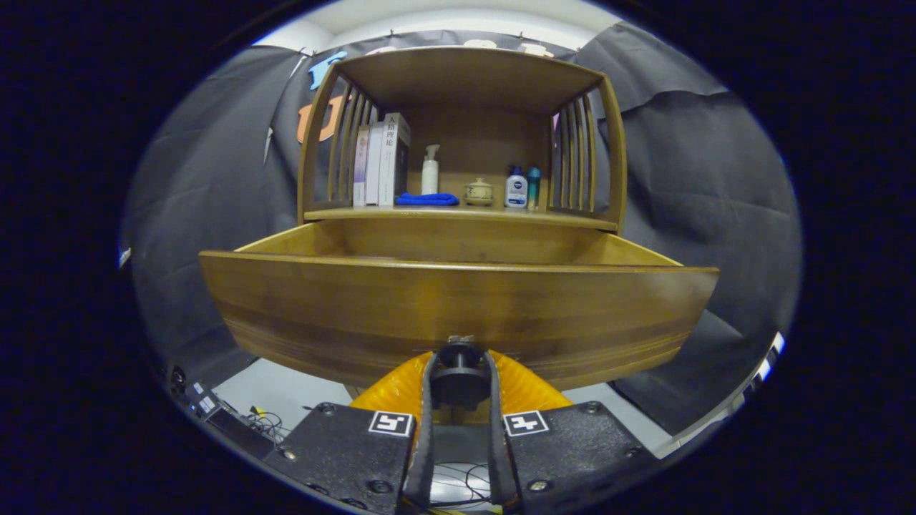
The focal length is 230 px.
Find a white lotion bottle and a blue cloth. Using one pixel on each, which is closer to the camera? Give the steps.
White lotion bottle: at (431, 165), depth ≈ 57.5 cm
Blue cloth: at (440, 199), depth ≈ 51.3 cm
Depths: 51.3 < 57.5
Closer: blue cloth
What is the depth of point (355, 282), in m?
0.139
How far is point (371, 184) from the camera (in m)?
0.484
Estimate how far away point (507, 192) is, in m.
0.611
